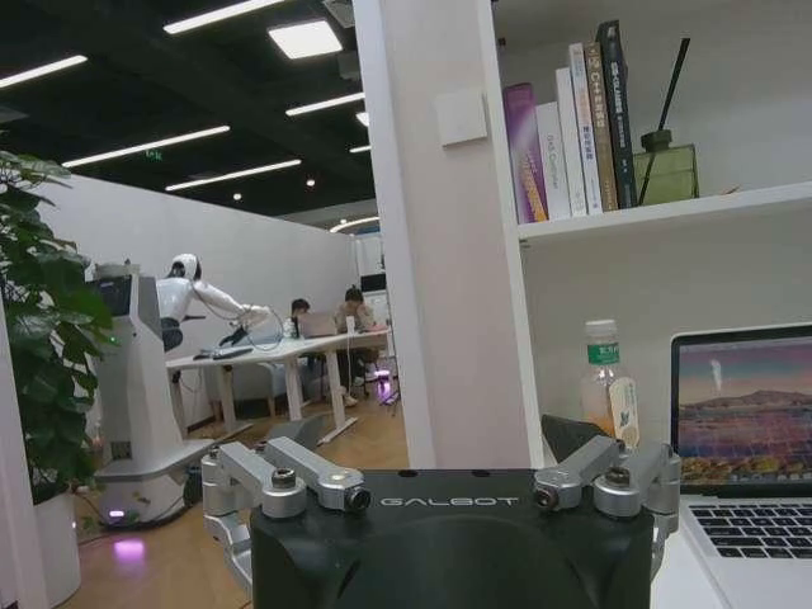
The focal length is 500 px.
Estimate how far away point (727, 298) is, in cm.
82.1
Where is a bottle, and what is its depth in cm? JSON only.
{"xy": [607, 386], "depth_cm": 65.5}
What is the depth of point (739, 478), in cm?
52.6
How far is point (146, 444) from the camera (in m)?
2.517
